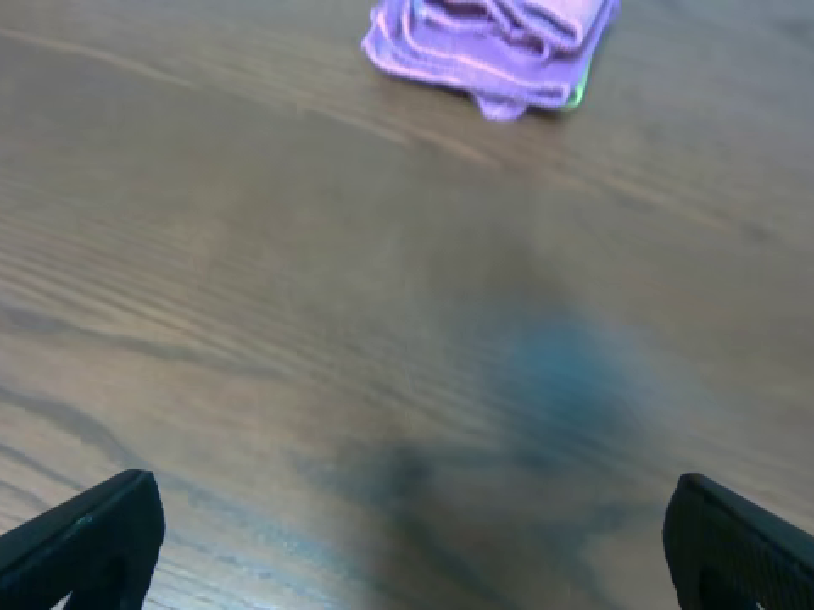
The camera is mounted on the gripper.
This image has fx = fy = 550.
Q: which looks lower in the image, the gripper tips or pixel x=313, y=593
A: Pixel x=313, y=593.
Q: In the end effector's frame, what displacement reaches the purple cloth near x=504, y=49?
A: Right: 6.1 centimetres; up: 6.5 centimetres; forward: 32.1 centimetres.
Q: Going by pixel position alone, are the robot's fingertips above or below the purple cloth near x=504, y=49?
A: Below.
